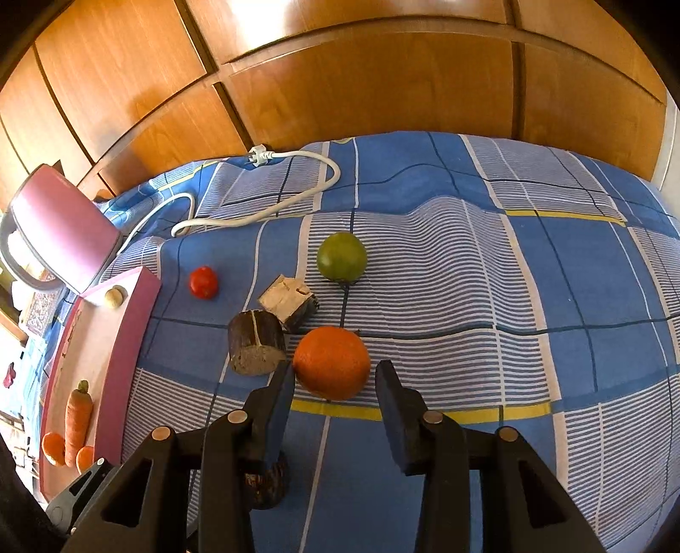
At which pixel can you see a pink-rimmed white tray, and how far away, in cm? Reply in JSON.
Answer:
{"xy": [136, 340], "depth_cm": 18.7}

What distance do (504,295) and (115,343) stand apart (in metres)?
0.293

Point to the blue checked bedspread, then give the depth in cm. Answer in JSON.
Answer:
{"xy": [531, 298], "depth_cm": 13.3}

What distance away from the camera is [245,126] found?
30.5cm

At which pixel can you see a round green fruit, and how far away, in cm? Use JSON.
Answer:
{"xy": [341, 257], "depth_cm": 16.3}

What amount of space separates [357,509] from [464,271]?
14.8cm

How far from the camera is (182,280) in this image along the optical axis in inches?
8.90

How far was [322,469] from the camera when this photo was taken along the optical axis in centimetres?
11.4

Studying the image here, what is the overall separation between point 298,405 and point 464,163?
10.20 inches

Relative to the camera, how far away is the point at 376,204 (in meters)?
0.213

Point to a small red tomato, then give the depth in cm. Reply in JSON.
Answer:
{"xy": [203, 282], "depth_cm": 19.3}

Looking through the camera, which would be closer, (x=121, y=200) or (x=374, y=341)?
(x=374, y=341)

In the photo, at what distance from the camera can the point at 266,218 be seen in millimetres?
231

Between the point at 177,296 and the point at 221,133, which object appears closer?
the point at 177,296

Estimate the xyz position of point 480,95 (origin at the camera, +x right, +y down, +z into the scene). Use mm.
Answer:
(184, -253, 217)

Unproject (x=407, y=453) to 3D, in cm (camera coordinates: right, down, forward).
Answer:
(2.2, 4.6, 6.5)

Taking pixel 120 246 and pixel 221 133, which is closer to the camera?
pixel 221 133

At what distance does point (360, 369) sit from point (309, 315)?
2.31 inches

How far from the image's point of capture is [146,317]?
0.671ft

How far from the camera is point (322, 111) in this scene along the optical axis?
0.279m

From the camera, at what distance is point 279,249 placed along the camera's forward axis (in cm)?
20.3

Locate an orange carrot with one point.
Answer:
(77, 415)

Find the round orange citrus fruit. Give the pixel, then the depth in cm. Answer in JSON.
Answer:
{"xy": [332, 363], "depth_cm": 11.4}
